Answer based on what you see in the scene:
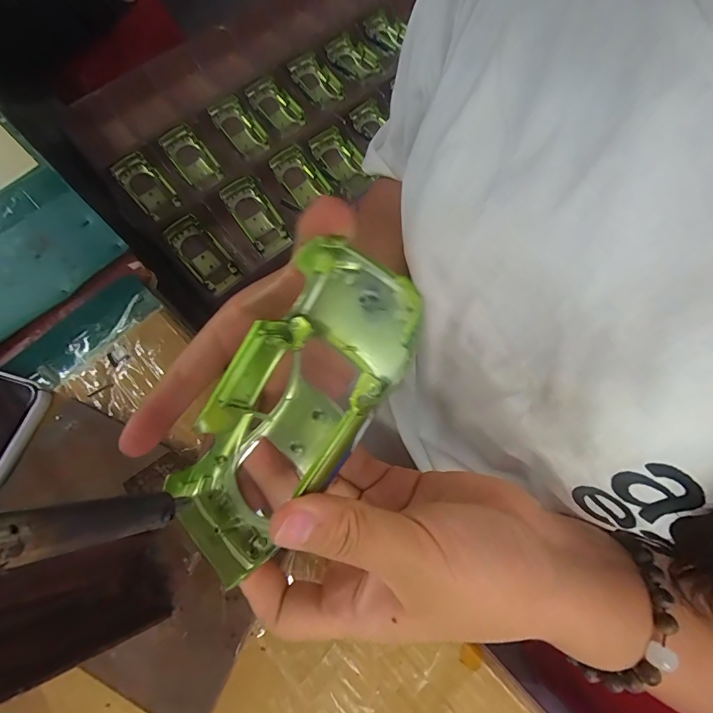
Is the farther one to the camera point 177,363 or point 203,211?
point 203,211

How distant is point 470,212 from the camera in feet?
0.65

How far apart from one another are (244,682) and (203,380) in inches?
5.63

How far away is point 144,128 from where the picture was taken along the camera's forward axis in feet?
2.42

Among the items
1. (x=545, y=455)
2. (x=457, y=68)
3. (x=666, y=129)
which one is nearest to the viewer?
(x=666, y=129)

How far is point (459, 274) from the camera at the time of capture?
21.0cm

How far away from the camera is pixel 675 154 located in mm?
138

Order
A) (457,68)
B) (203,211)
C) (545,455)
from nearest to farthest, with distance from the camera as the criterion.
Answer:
(545,455) → (457,68) → (203,211)

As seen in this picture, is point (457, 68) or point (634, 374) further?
point (457, 68)

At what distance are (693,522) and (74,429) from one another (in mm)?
294

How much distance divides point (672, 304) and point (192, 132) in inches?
25.63

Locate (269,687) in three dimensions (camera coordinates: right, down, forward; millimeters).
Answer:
(-40, 155, 188)

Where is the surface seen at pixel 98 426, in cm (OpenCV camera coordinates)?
(-14.6, 3.9, 22.8)

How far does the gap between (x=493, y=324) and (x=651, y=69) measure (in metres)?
0.11

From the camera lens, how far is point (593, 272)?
16.6 centimetres

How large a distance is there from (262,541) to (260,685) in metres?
0.08

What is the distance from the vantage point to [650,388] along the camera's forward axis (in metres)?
0.15

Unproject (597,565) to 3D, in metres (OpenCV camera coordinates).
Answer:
(0.100, 0.086, 0.166)

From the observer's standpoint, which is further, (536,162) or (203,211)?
(203,211)

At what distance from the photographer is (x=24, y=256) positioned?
0.921ft

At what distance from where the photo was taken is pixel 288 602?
16.2 centimetres

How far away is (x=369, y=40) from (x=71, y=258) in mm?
666

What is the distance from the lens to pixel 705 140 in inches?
5.18
